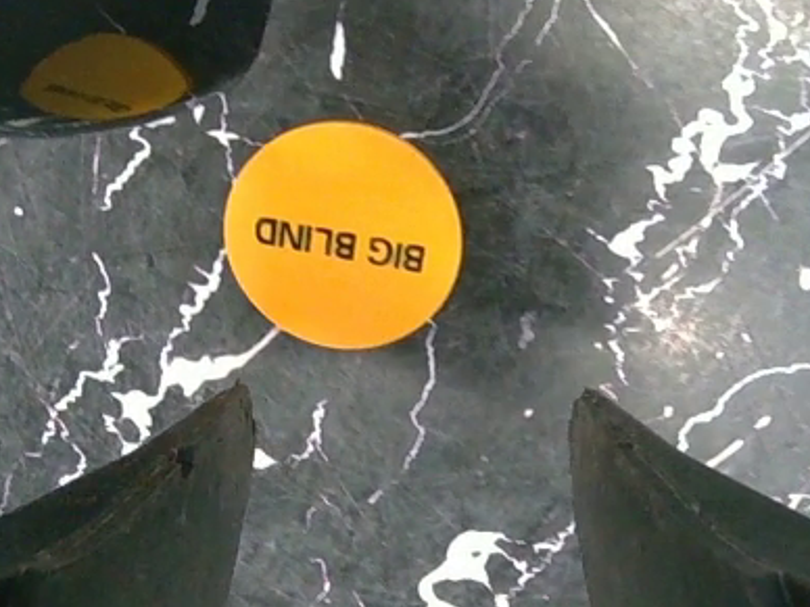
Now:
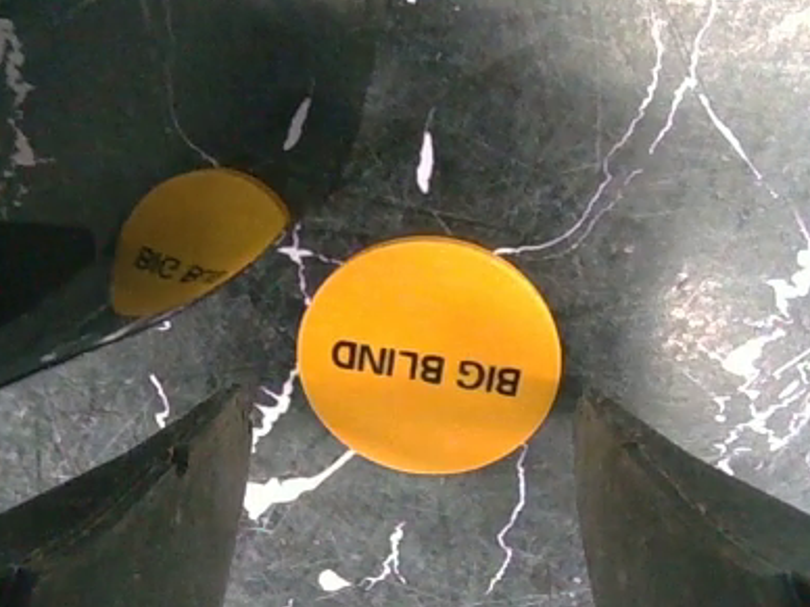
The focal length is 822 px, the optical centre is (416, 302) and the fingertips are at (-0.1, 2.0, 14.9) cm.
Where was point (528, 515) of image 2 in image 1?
[438, 393]
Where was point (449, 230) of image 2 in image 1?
[360, 115]
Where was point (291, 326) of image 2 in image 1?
[219, 206]
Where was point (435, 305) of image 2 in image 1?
[347, 185]
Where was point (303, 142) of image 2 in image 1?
[209, 20]
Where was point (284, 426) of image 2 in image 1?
[215, 304]
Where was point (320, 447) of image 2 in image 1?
[248, 325]
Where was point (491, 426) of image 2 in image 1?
[400, 302]
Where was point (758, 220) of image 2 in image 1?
[636, 108]
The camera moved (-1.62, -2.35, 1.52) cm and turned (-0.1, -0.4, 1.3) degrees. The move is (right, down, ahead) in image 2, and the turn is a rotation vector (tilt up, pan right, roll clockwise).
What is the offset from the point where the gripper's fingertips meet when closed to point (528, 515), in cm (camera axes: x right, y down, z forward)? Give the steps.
In image 1: (438, 393)
Lens distortion: small
With the camera's turn undone = (438, 393) rotated by (0.1, 0.4, -1.3) degrees = (446, 391)
Shift in y = 391 - 515 = -124 px
Pixels from centre = 391 - 302 = 89 px
Depth = (focal length * move down - pixels from centre * move ahead) / shift = (822 * (-2.35) - 89 * 1.52) / (-124) = (-1931.7 - 135.28) / (-124) = -2066.98 / (-124) = 16.7 cm
Right of the camera = (x - centre x) * depth / focal length = (528 - 416) * 16.7 / 822 = 2.3 cm
Down from the camera = (y - centre y) * depth / focal length = (515 - 302) * 16.7 / 822 = 4.3 cm
From the fingertips = (right, down, depth) - fingertips = (2.3, 4.3, 16.7) - (-0.1, 2.0, 14.9) = (2.4, 2.3, 1.8) cm
Between the fingers? no
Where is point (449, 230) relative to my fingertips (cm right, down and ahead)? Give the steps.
In image 1: (360, 115)
Lens distortion: small
With the camera's turn undone = (360, 115) rotated by (0.1, 0.4, -1.3) degrees = (361, 115)
Shift in y = 115 - 230 = -115 px
Pixels from centre = 115 - 302 = -187 px
Depth = (focal length * move down - pixels from centre * move ahead) / shift = (822 * (-2.35) - (-187) * 1.52) / (-115) = (-1931.7 - (-284.24)) / (-115) = -1647.46 / (-115) = 14.3 cm
Right of the camera = (x - centre x) * depth / focal length = (449 - 416) * 14.3 / 822 = 0.6 cm
Down from the camera = (y - centre y) * depth / focal length = (230 - 302) * 14.3 / 822 = -1.3 cm
From the fingertips = (right, down, depth) - fingertips = (0.6, -1.3, 14.3) - (-0.1, 2.0, 14.9) = (0.7, -3.3, -0.6) cm
Between the fingers? no
